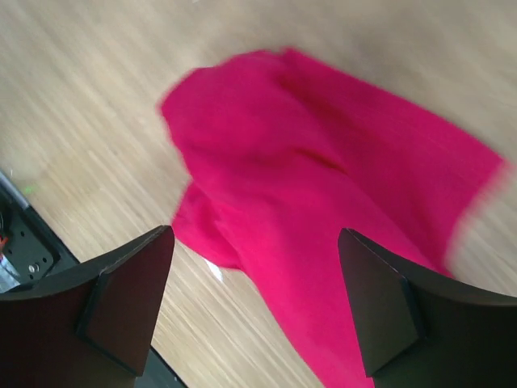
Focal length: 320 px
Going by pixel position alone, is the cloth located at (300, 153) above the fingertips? yes
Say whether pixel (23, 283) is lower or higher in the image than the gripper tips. lower
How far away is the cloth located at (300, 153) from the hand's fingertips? 7.1 cm
